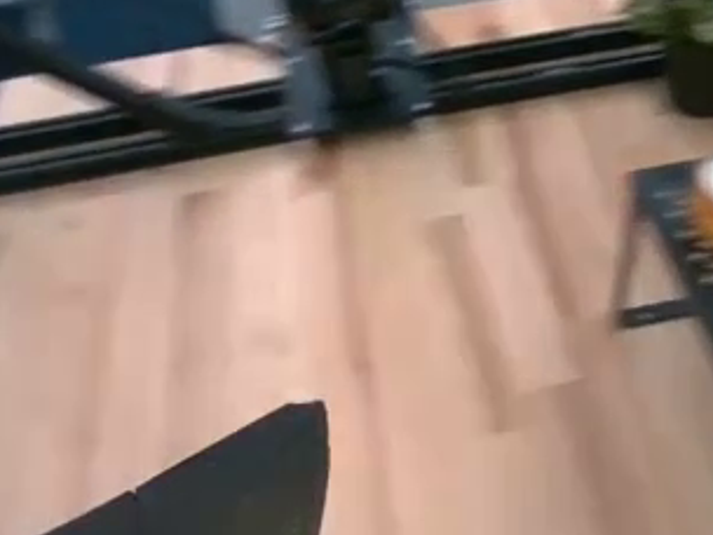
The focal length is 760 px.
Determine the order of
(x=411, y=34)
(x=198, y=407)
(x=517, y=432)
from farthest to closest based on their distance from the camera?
(x=411, y=34) > (x=198, y=407) > (x=517, y=432)

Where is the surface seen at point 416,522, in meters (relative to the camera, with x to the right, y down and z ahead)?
(0.036, 0.151, 0.447)

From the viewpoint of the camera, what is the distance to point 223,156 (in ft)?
2.338

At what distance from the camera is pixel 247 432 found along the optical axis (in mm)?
93

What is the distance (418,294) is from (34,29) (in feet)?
3.947

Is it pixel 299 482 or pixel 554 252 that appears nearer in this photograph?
pixel 299 482

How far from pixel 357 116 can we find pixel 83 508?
1.251 feet

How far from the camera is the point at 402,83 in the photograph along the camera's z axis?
27.07 inches

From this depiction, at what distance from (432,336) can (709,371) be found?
0.191 m

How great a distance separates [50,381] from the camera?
574 mm

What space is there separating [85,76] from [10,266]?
0.163 metres

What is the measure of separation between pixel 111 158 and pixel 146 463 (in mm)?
309

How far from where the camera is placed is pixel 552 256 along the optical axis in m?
0.563

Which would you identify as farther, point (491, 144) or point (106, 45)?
point (106, 45)

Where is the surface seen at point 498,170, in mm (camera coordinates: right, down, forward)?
(122, -82, 638)

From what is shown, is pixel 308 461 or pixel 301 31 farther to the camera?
pixel 301 31

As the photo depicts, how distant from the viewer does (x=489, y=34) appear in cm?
77.4

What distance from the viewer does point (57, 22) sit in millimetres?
1518

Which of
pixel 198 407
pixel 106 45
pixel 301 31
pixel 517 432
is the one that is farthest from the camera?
pixel 106 45

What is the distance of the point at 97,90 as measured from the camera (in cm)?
66.1

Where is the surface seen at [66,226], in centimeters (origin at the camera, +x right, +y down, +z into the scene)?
(-23.5, -3.3, 68.4)

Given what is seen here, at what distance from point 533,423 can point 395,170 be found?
0.274m

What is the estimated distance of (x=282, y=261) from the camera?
611 mm
